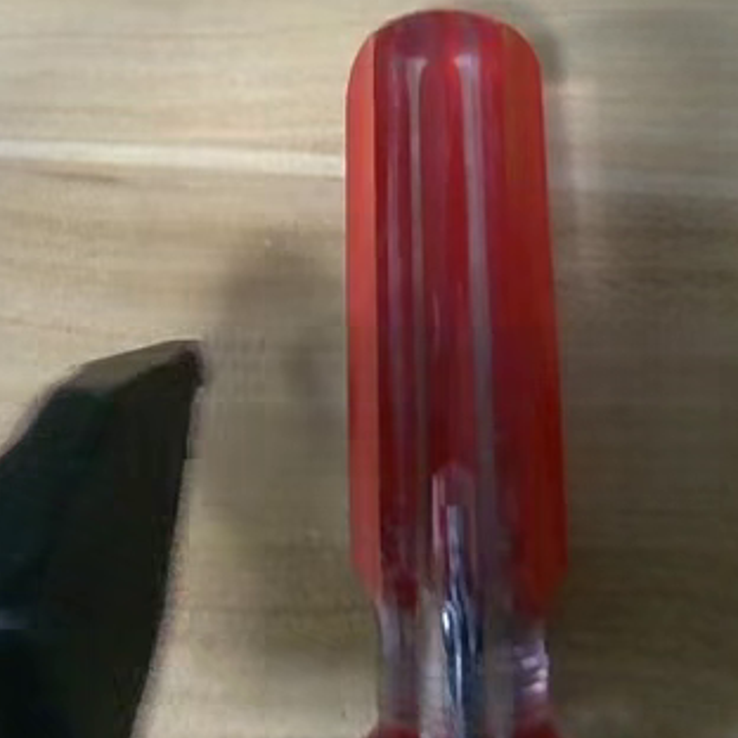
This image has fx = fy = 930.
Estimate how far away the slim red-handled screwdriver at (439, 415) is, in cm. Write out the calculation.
Real size ≈ 2.4 cm
Endpoints: (349, 419), (561, 411)
Size in pixels = √((561 − 349)² + (419 − 411)²) = 212 px
Depth = focal length × real size ÷ size in pixels = 930 × 2.4 ÷ 212 = 10.5 cm
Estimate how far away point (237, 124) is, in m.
0.126
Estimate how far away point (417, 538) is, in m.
0.098
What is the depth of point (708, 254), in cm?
11.2
